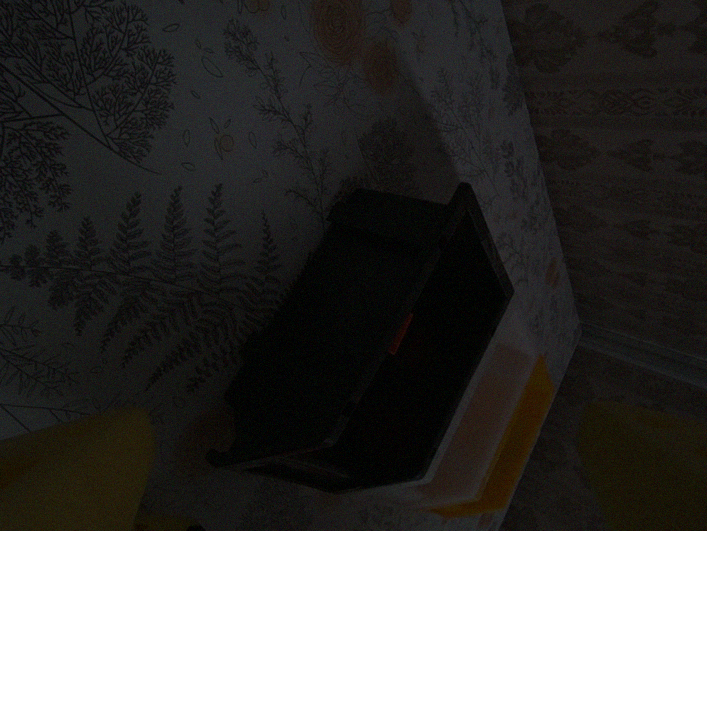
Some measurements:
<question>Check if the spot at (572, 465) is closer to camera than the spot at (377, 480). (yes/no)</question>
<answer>No</answer>
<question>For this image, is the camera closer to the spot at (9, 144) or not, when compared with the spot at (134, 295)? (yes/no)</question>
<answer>Yes</answer>
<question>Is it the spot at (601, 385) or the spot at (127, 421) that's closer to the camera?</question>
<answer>The spot at (127, 421)</answer>
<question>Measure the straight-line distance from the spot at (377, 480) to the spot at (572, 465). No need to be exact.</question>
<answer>About 72 cm</answer>
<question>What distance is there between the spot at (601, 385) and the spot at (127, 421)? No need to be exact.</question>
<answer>About 96 cm</answer>
